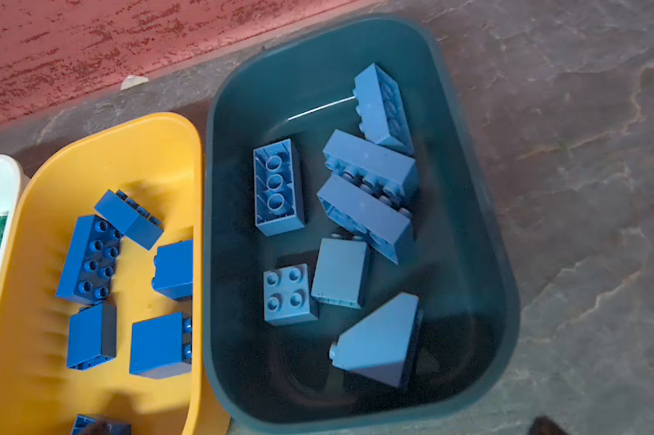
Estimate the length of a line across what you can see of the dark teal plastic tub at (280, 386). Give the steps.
True span ≈ 16.5 cm
Edges: (203, 242), (491, 204)
Span in pixels = √((491 - 203)² + (242 - 204)²) = 290 px
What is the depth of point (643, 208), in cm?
25.0
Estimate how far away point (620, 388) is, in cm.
21.9
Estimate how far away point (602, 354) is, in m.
0.227
